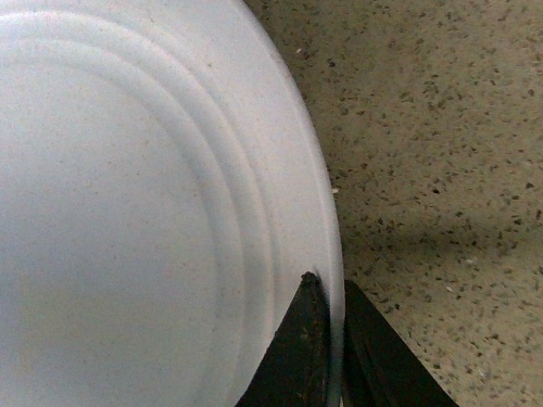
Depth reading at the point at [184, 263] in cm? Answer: 12.3 cm
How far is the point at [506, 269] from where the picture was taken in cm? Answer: 13.6 cm
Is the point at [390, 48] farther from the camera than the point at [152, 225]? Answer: yep
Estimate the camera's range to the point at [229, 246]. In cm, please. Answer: 12.3 cm
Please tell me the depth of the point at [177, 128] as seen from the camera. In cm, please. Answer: 12.9 cm
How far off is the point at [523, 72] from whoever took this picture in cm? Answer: 14.2 cm
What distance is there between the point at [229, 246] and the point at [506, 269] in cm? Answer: 8.8 cm
